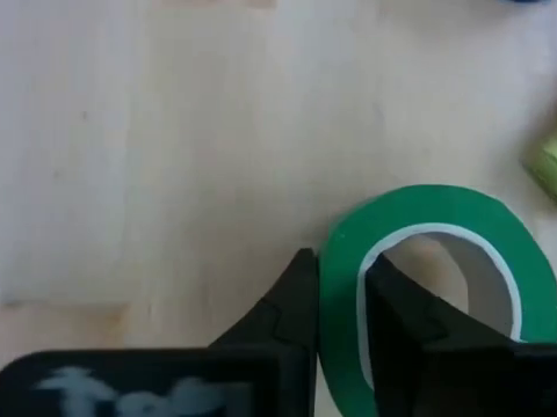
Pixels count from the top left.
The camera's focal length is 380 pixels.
How far away does the spot at pixel (x=250, y=254) sit from the point where this was shot? Tell me briefly.
The distance between the lens and the spot at pixel (x=250, y=254) is 0.120 m.

What is the depth value of the spot at pixel (x=172, y=41)? Tell me briefly.
Measured from the camera, the spot at pixel (x=172, y=41) is 0.121 m away.

Locate the green tape roll and estimate the distance from the camera (metres).
(x=525, y=291), 0.090 m

